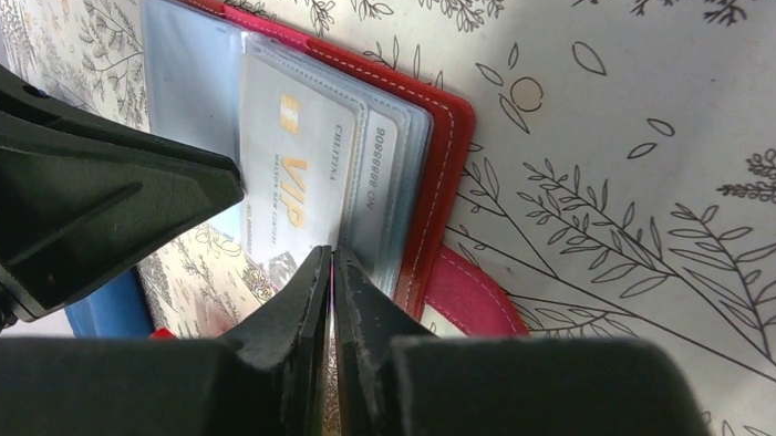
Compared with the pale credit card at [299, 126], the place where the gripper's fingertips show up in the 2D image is lower.
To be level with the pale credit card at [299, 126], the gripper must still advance 27 millimeters.
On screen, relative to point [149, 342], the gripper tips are higher.
